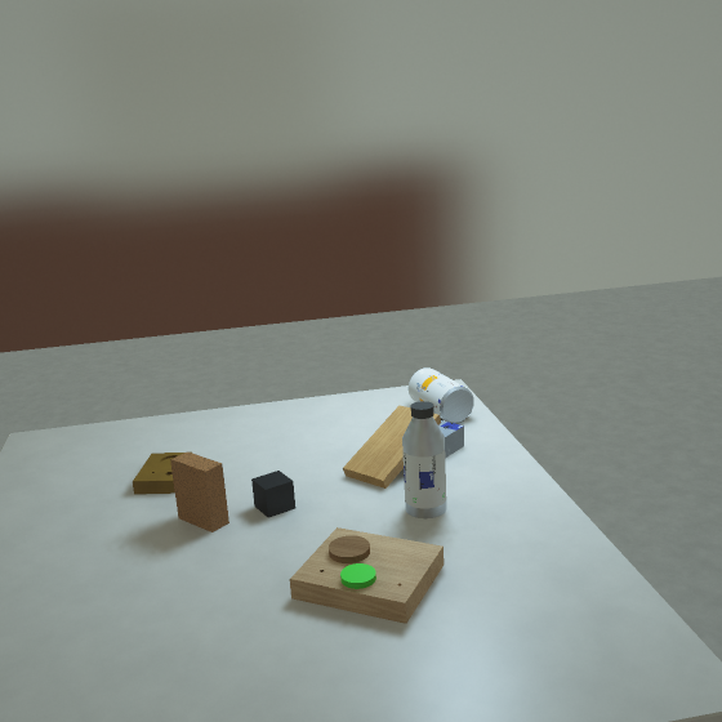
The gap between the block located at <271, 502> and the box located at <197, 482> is 5 centimeters.
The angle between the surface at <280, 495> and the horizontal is 90 degrees.
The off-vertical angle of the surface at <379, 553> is 90 degrees.
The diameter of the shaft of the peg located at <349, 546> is 5 centimeters.
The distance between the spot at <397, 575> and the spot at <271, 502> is 26 centimeters.
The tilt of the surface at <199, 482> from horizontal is 90 degrees.
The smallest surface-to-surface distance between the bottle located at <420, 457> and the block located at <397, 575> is 10 centimeters.
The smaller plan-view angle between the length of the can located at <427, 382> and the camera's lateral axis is 66 degrees.
